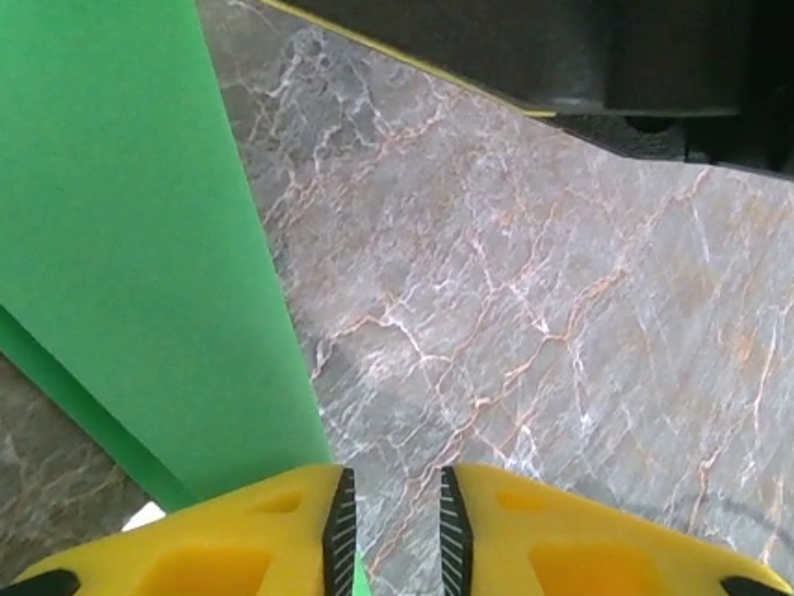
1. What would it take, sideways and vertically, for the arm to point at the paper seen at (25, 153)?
4.3 cm left, 4.4 cm up
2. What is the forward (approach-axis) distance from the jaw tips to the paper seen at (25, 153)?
0.8 cm
